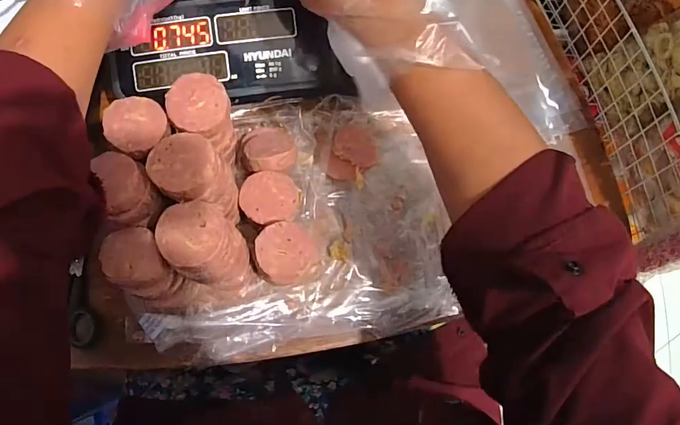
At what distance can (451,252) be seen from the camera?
0.883 ft

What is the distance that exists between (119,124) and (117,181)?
4.1cm

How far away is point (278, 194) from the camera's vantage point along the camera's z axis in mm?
340

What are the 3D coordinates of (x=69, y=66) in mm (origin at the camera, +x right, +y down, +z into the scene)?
(-132, -71, 181)

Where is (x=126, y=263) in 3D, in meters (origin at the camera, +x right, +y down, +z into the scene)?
(-0.132, 0.035, 0.256)

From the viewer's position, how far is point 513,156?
0.232 metres

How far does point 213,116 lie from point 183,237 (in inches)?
3.39

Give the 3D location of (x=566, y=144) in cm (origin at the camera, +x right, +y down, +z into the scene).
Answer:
(25.9, -6.2, 44.6)

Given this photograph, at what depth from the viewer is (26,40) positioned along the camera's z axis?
0.525 ft

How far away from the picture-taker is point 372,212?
0.390 metres

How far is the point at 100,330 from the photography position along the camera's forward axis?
32.1 cm

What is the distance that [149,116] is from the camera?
270 mm

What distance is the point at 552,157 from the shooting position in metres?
0.234

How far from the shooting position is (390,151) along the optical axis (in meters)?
0.410
